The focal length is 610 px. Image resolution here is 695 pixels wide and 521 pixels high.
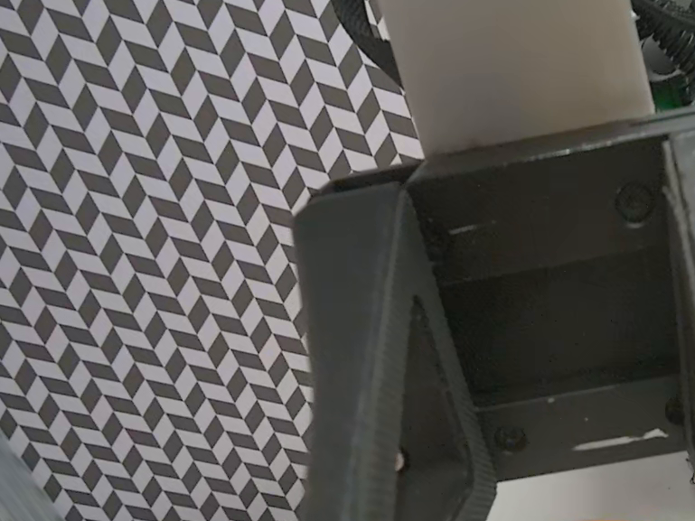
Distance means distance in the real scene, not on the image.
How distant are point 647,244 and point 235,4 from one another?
24.51 inches

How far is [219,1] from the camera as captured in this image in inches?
26.78

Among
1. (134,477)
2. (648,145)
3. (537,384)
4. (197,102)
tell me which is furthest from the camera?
(134,477)

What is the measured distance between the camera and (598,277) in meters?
0.119

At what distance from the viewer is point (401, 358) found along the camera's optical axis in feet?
0.321

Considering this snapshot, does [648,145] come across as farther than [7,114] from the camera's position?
No

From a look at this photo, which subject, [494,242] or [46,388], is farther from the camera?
[46,388]

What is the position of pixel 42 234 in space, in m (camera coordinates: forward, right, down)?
(0.759, -0.276, -0.012)

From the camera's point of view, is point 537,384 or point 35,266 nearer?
point 537,384

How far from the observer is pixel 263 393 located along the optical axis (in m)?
0.741

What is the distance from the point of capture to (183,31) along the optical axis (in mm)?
693

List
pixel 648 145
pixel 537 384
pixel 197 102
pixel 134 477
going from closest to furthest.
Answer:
pixel 648 145
pixel 537 384
pixel 197 102
pixel 134 477

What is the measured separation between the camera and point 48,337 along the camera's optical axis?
0.779 m

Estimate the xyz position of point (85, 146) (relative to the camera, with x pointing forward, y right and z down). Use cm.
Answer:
(73.4, -22.7, -9.1)

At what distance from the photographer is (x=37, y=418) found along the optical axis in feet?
2.609

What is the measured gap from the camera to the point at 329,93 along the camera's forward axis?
0.671 m

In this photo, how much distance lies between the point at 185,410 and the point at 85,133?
0.896 ft

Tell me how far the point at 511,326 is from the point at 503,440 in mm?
25

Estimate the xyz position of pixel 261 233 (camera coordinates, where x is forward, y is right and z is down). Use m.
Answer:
(0.713, -0.076, -0.020)

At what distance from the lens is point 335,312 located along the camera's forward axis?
0.101m

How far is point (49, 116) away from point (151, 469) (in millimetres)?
349

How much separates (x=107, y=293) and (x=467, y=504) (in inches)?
27.32
